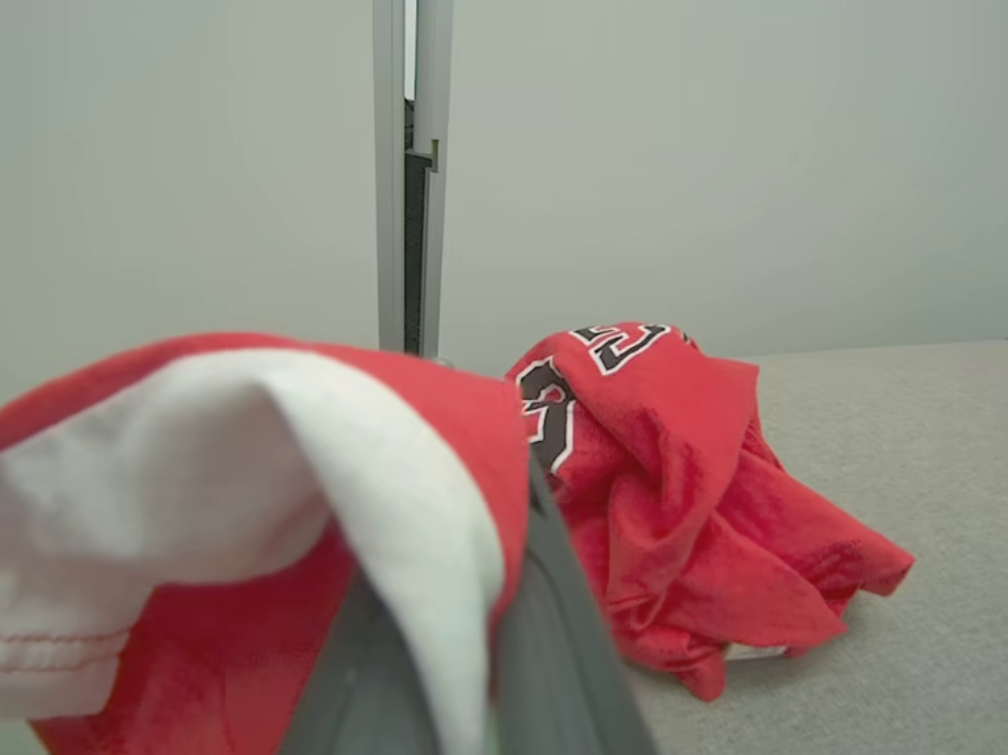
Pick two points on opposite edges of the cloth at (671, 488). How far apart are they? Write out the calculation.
Actual span ≈ 16.5 cm
Edges: (547, 337), (804, 649)
Span in the image = √((804 − 547)² + (649 − 337)²) = 404 px
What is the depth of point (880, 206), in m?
0.888
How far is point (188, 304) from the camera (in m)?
0.683
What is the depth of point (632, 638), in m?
0.253
